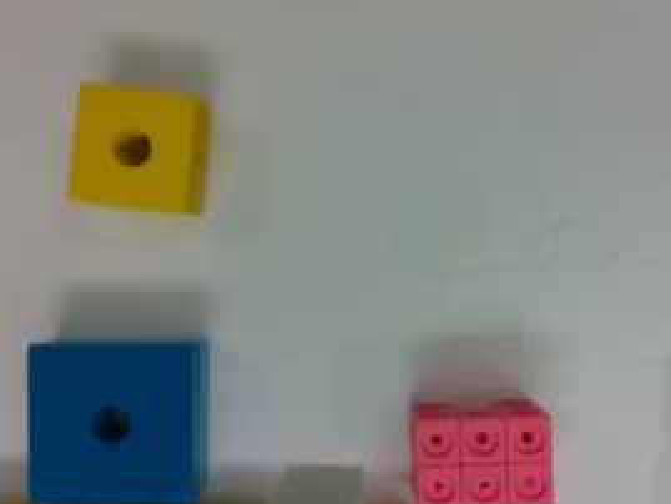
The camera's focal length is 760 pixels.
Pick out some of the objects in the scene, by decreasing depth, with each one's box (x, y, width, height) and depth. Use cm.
1. yellow cube: [70, 82, 142, 133], 34.6 cm
2. pink block: [461, 409, 45, 55], 32.7 cm
3. pink block: [494, 399, 57, 65], 32.6 cm
4. pink block: [412, 404, 49, 63], 32.6 cm

